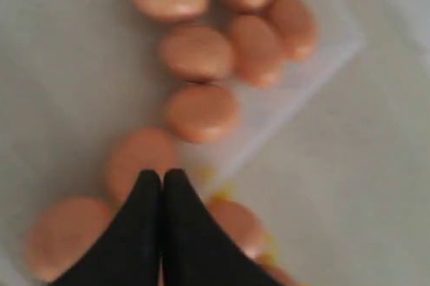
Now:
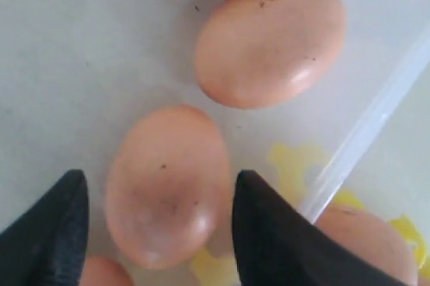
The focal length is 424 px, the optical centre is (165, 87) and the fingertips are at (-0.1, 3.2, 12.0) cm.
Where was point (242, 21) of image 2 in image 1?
[192, 96]
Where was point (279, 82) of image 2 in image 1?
[204, 129]
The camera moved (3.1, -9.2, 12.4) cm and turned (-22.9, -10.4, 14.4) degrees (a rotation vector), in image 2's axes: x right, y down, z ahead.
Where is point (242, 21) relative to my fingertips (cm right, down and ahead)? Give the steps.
In image 1: (192, 96)
Lens distortion: small
With the camera's turn undone = (192, 96) rotated by (22.9, 10.4, -14.4) degrees = (255, -101)
Shift in y = -101 - 21 = -122 px
Pixels from centre = -101 - 87 = -188 px
Depth = (focal length · move down - pixels from centre · move ahead) / shift = (424 · (-9.2) - (-188) · 12.4) / (-122) = (-3900.8 - (-2331.2)) / (-122) = -1569.6 / (-122) = 12.9 cm
Right of the camera = (x - centre x) · depth / focal length = (242 - 165) · 12.9 / 424 = 2.3 cm
Down from the camera = (y - centre y) · depth / focal length = (21 - 87) · 12.9 / 424 = -2.0 cm
Offset = (right, down, depth) - fingertips = (2.3, -2.0, 12.9) - (-0.1, 3.2, 12.0) = (2.4, -5.2, 0.9) cm
Between the fingers? no
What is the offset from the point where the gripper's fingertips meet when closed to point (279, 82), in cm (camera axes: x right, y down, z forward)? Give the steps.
In image 1: (204, 129)
Lens distortion: small
With the camera's turn undone = (204, 129) rotated by (22.9, 10.4, -14.4) degrees = (275, -68)
Shift in y = -68 - 82 = -150 px
Pixels from centre = -68 - 87 = -155 px
Depth = (focal length · move down - pixels from centre · move ahead) / shift = (424 · (-9.2) - (-155) · 12.4) / (-150) = (-3900.8 - (-1922)) / (-150) = -1978.8 / (-150) = 13.2 cm
Right of the camera = (x - centre x) · depth / focal length = (279 - 165) · 13.2 / 424 = 3.5 cm
Down from the camera = (y - centre y) · depth / focal length = (82 - 87) · 13.2 / 424 = -0.2 cm
Offset = (right, down, depth) - fingertips = (3.5, -0.2, 13.2) - (-0.1, 3.2, 12.0) = (3.6, -3.4, 1.2) cm
Between the fingers? no
